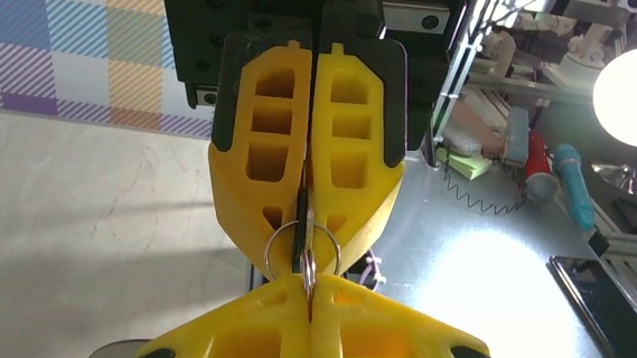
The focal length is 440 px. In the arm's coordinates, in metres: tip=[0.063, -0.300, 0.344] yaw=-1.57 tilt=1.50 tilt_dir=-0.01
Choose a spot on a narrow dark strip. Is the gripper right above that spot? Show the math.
Narrow dark strip: pixel (302, 215)
Spot straight below the gripper: below the picture
Offset right in the picture: about -0.003 m
Offset up in the picture: about 0.020 m
Picture right, in the arm's axes = (cos(yaw), sin(yaw)) = (cos(-1.57), sin(-1.57)) = (0.001, -1.000)
Picture up, in the arm's axes = (-sin(yaw), cos(yaw)) = (1.000, 0.001)
Move = offset right * picture right + offset up * picture up = -0.003 * (0.001, -1.000) + 0.020 * (1.000, 0.001) = (0.020, 0.003) m
Goal = tip + move = (0.063, -0.300) + (0.020, 0.003) = (0.083, -0.297) m
Distance to move = sqrt(0.020^2 + 0.003^2) = 0.02022 m
Lined up (within 0.02 m)? 0.02022 >= 0.02, so no
